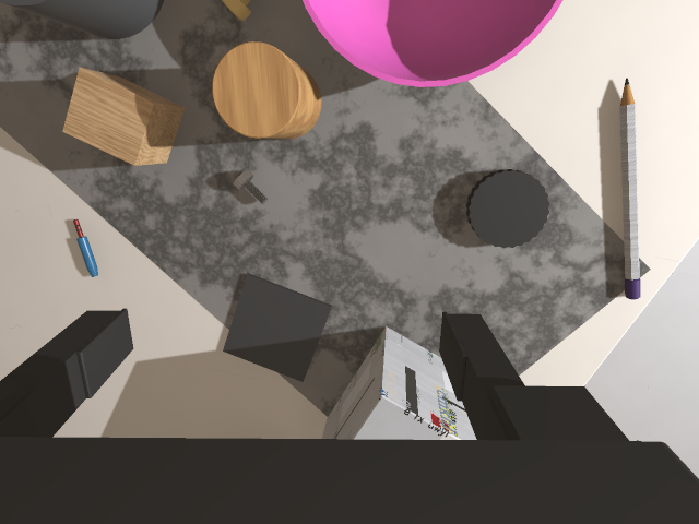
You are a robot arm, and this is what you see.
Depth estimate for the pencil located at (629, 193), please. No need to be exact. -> around 29 centimeters
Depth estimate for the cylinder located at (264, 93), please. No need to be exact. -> around 24 centimeters
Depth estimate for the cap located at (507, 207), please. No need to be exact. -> around 30 centimeters
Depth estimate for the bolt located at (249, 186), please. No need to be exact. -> around 32 centimeters
